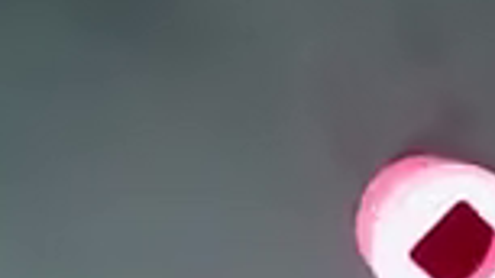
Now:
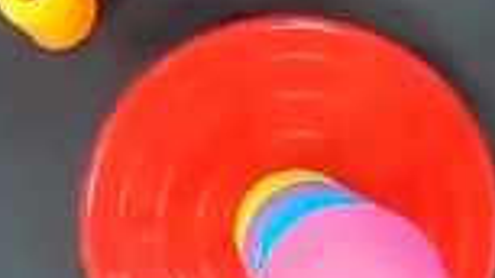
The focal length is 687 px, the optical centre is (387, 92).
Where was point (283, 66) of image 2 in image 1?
out of view
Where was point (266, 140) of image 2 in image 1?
out of view
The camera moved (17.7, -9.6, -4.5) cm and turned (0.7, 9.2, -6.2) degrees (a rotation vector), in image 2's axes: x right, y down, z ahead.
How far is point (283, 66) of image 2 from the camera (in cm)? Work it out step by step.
Same point in image 1: out of view, so can't triangulate
Depth by eye ≈ 26.5 cm
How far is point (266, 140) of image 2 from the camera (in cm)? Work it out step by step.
Same point in image 1: out of view, so can't triangulate
Depth by eye ≈ 25.9 cm
